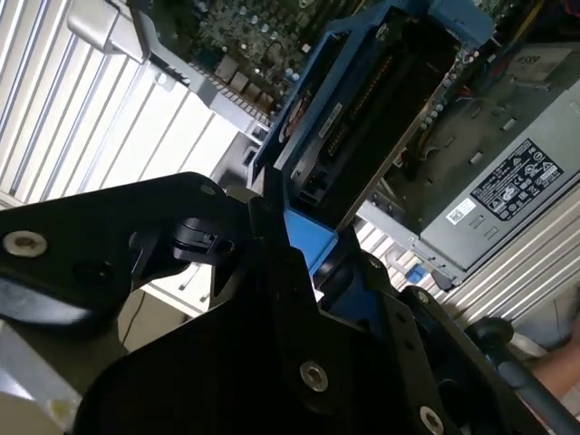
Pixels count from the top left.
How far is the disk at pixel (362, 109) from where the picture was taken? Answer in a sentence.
The camera is 12.4 centimeters from the disk at pixel (362, 109).
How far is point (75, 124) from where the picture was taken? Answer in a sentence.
The camera is 47.2 centimeters from point (75, 124).
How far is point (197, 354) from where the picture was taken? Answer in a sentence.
The camera is 6.8 centimeters from point (197, 354).
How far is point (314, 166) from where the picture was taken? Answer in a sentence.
The camera is 12.8 centimeters from point (314, 166).
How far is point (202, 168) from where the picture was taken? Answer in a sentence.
The camera is 49.3 centimeters from point (202, 168).
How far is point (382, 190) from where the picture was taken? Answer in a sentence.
The camera is 37.9 centimeters from point (382, 190).
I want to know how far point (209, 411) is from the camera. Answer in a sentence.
It's 6.0 centimeters away.
